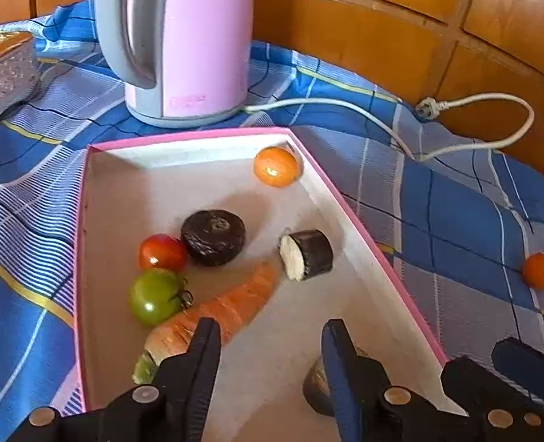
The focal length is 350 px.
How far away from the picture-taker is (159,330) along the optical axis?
15.9 cm

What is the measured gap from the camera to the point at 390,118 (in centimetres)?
46.7

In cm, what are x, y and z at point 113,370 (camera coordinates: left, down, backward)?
(8.5, 8.0, -16.2)

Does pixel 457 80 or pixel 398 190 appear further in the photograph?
pixel 457 80

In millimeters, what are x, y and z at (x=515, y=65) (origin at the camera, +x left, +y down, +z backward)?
(-364, -238, -397)

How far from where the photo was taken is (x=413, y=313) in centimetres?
19.5

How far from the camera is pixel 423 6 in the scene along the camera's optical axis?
39.1 centimetres

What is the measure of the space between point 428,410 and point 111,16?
0.977ft

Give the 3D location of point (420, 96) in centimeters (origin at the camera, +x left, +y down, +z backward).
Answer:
(-22.6, -19.1, -47.9)

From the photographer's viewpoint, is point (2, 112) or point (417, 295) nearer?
point (417, 295)

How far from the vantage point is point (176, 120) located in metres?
0.338

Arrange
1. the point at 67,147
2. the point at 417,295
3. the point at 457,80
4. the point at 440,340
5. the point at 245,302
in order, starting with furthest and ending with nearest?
1. the point at 457,80
2. the point at 67,147
3. the point at 417,295
4. the point at 440,340
5. the point at 245,302

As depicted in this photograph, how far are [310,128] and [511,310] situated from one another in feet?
0.925

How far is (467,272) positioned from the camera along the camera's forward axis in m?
0.280

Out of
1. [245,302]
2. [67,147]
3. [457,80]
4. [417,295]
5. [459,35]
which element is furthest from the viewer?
[457,80]

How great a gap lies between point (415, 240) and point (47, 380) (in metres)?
0.296

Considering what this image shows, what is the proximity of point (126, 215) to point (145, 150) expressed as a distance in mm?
67

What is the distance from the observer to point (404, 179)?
34.7cm

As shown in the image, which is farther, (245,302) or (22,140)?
(22,140)

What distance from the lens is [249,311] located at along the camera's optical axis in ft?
0.620

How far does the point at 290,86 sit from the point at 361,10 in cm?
15.6

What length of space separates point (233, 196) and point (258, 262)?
6.9 centimetres

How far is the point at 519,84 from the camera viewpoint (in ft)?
1.352
